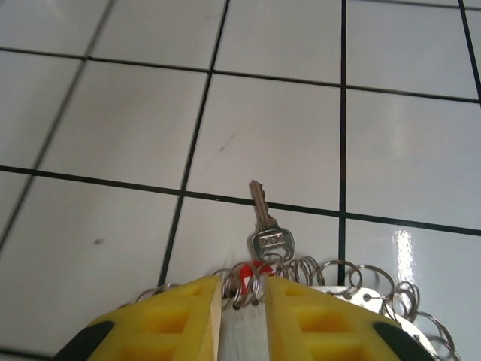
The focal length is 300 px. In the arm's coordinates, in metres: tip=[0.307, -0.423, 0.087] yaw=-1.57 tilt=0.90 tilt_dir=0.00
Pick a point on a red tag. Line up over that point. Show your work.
Red tag: pixel (252, 269)
Where the gripper would land: (242, 302)
Error right in the picture ≈ 0.005 m
Error up in the picture ≈ 0.017 m
Picture right, in the arm's axes = (cos(yaw), sin(yaw)) = (cos(-1.57), sin(-1.57)) = (0.001, -1.000)
Picture up, in the arm's axes = (-sin(yaw), cos(yaw)) = (1.000, 0.001)
Move = error right × picture right + error up × picture up = 0.005 × (0.001, -1.000) + 0.017 × (1.000, 0.001) = (0.017, -0.005) m
New position = tip + move = (0.307, -0.423) + (0.017, -0.005) = (0.324, -0.428) m
Distance to move = √(0.017² + (-0.005)²) = 0.018 m
Lined up before the move (within 0.02 m)? 0.018 < 0.02, so yes
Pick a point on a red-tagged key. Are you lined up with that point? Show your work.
Red-tagged key: pixel (264, 226)
Where the gripper would land: (242, 302)
Error right in the picture ≈ 0.013 m
Error up in the picture ≈ 0.043 m
Picture right, in the arm's axes = (cos(yaw), sin(yaw)) = (cos(-1.57), sin(-1.57)) = (0.001, -1.000)
Picture up, in the arm's axes = (-sin(yaw), cos(yaw)) = (1.000, 0.001)
Move = error right × picture right + error up × picture up = 0.013 × (0.001, -1.000) + 0.043 × (1.000, 0.001) = (0.043, -0.013) m
New position = tip + move = (0.307, -0.423) + (0.043, -0.013) = (0.350, -0.436) m
Distance to move = √(0.043² + (-0.013)²) = 0.045 m
Lined up (within 0.02 m)? 0.045 ≥ 0.02, so no
